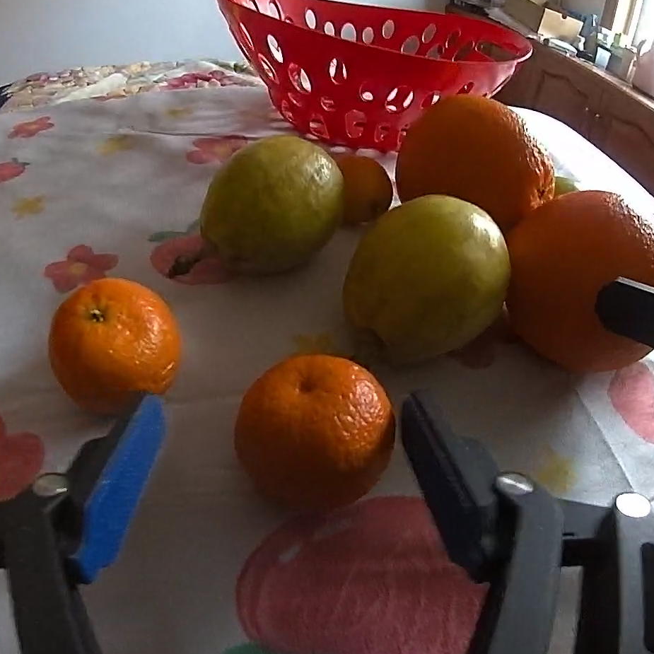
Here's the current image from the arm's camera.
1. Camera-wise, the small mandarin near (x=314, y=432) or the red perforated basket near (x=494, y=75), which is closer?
the small mandarin
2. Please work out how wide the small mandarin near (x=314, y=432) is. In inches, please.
1.7 inches
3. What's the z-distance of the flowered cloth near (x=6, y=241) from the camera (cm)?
19.9 centimetres
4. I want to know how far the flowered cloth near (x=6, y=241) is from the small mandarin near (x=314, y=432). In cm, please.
19.4 centimetres
